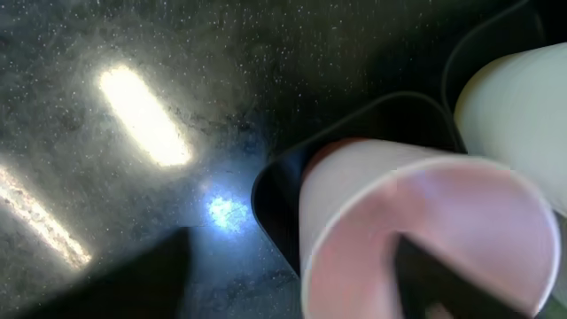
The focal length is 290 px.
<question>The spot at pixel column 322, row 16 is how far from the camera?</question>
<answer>About 5.6 inches.</answer>
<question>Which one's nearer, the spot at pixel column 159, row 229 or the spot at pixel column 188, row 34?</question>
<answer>The spot at pixel column 188, row 34.</answer>
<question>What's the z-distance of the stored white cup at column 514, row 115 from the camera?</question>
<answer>About 5.0 inches.</answer>
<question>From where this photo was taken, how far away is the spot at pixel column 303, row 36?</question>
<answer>About 5.7 inches.</answer>
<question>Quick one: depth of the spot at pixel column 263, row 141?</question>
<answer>About 6.1 inches.</answer>
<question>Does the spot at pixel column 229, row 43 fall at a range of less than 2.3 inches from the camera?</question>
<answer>No.</answer>
